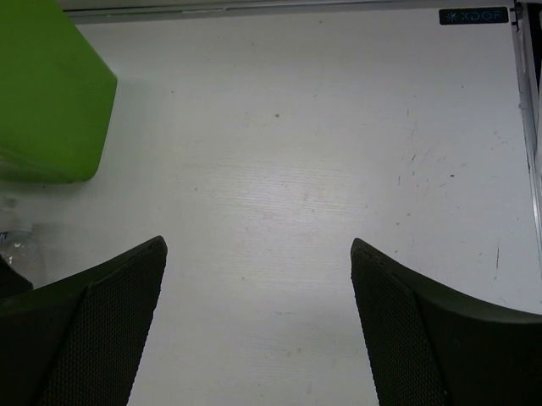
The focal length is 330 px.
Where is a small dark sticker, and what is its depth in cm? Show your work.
Location: (472, 14)
Edges: (439, 17), (507, 14)
Apparent size = √((507 - 439)² + (17 - 14)²) = 68 px
Real size ≈ 10.9 cm
Depth = focal length · real size / apparent size = 330 · 10.9 / 68 = 52.9 cm
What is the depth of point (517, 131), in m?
0.506
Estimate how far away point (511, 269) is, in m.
0.459
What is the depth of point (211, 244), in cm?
53.1
